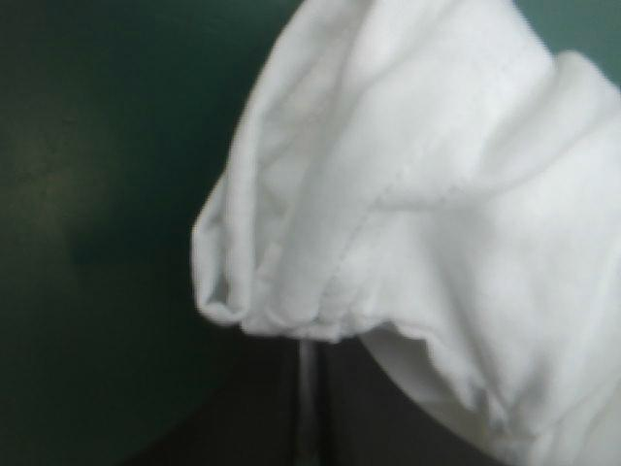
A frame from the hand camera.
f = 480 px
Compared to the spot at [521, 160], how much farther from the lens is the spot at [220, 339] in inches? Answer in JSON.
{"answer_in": 0.8}
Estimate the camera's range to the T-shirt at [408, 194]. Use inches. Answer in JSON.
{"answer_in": 3.6}
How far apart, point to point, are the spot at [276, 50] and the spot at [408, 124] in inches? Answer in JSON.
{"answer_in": 1.1}
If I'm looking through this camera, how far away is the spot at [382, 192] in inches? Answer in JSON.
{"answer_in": 3.6}
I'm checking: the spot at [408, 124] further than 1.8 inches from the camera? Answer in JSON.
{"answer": true}
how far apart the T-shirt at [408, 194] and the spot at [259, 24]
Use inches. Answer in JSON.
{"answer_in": 1.7}
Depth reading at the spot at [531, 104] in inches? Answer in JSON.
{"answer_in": 3.7}
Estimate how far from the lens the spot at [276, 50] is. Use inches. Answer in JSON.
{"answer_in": 3.6}
